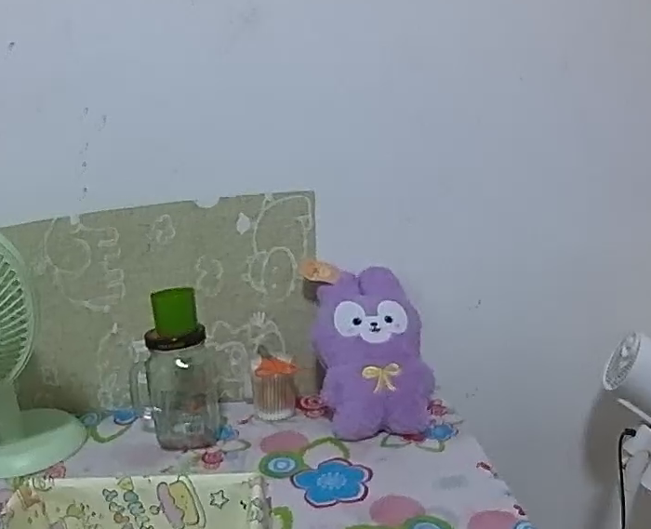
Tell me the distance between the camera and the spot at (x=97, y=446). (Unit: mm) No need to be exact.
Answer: 657
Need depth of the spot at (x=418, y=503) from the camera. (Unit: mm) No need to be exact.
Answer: 518
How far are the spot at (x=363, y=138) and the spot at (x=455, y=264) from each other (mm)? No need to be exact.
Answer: 214
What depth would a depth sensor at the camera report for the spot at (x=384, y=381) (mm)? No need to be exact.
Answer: 659
